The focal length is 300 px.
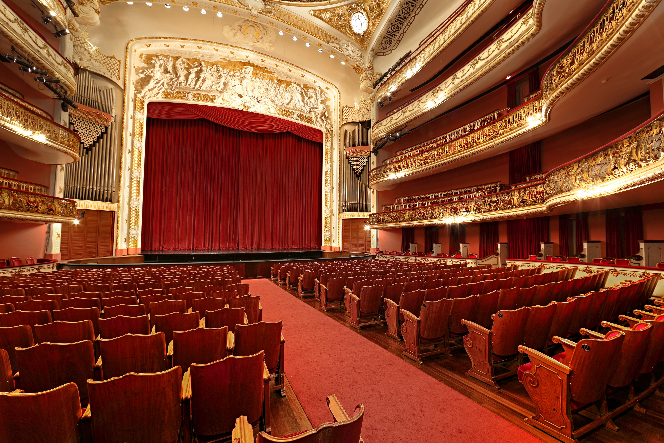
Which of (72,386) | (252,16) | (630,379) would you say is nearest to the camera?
(72,386)

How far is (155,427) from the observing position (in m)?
1.46

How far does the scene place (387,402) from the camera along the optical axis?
226 centimetres

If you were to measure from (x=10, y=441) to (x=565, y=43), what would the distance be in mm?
12656

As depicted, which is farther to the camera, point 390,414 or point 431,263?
point 431,263

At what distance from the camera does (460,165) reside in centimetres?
1271

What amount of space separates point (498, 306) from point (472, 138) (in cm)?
868

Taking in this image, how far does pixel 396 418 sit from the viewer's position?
2.07 metres

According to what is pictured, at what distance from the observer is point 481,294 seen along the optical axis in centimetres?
334

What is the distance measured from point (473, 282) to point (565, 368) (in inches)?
121

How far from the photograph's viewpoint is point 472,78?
10.2 meters

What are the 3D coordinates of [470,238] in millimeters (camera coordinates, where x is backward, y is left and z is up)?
(-12539, -5845, -712)

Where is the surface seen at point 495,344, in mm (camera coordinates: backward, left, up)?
(-2584, -1421, -1070)

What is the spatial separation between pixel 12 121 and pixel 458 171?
580 inches

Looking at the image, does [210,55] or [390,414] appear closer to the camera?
[390,414]

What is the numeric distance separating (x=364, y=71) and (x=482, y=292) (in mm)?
14721

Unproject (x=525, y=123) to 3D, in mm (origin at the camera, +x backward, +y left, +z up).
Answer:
(-8453, -5508, 2789)

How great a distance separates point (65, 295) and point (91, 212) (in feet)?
30.2

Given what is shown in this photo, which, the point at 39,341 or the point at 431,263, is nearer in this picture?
the point at 39,341

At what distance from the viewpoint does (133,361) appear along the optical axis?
1.94 metres

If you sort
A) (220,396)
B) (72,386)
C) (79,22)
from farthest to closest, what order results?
(79,22) > (220,396) > (72,386)

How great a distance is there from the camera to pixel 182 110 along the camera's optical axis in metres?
13.3

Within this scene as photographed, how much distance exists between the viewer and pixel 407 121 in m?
13.4
